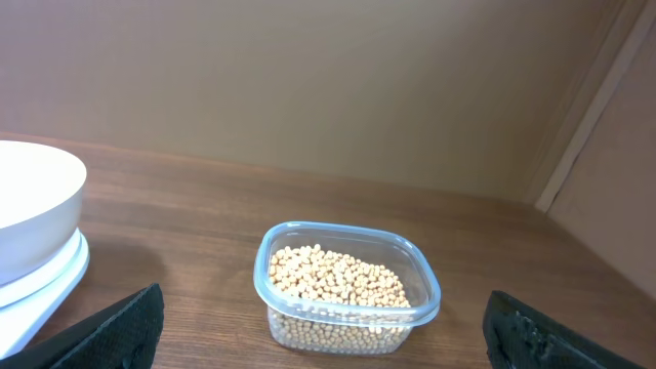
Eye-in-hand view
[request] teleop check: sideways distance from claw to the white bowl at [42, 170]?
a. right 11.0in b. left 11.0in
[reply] b
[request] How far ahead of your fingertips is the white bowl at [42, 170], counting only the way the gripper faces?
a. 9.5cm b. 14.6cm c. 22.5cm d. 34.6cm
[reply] c
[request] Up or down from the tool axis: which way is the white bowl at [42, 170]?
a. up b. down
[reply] b
